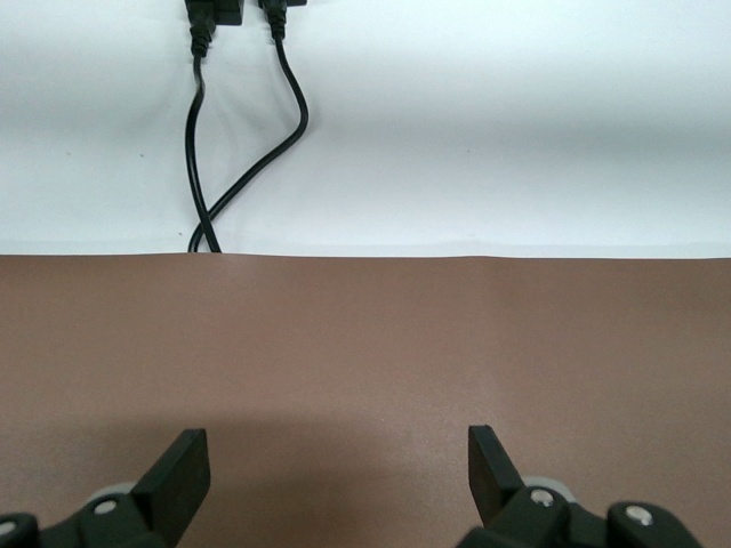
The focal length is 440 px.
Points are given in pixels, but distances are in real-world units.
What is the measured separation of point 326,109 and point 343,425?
0.801ft

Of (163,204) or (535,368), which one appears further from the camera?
(163,204)

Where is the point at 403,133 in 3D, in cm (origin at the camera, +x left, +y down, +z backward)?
(-2.9, -11.5, -35.6)

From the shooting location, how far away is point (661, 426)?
0.273 metres

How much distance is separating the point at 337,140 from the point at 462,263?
13.9 centimetres

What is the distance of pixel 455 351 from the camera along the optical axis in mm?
282

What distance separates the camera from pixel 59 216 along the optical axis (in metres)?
0.315

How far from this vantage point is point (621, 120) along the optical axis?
0.378m

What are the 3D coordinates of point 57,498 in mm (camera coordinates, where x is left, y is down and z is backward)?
(167, 120, -236)

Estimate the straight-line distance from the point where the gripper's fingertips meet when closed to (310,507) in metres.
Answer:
0.107

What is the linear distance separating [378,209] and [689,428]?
0.249 metres

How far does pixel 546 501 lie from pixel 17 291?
1.038 feet

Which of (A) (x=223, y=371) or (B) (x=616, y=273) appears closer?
(A) (x=223, y=371)

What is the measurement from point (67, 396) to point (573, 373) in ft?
1.010

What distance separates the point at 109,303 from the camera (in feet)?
0.908

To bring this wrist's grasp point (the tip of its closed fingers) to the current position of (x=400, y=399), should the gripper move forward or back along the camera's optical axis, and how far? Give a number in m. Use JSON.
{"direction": "forward", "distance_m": 0.104}

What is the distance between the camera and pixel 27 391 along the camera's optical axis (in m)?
0.254

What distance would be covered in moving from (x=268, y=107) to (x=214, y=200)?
0.300ft

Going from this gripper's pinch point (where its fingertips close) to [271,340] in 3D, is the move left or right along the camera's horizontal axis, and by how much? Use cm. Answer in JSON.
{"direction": "left", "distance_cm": 5.0}

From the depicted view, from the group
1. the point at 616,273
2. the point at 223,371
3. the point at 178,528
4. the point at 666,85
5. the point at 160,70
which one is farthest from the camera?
the point at 666,85

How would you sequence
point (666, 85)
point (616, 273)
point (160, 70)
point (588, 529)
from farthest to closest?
point (666, 85) > point (160, 70) > point (616, 273) > point (588, 529)

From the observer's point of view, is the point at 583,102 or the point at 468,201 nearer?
the point at 468,201

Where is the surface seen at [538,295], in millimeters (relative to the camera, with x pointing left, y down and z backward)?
(-116, 13, -300)

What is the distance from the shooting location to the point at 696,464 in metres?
0.266

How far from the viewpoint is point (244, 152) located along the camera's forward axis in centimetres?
34.2

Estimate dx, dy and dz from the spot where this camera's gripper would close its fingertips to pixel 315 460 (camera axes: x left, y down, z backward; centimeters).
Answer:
(1.9, 4.6, -8.8)

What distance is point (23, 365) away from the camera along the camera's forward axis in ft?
0.850
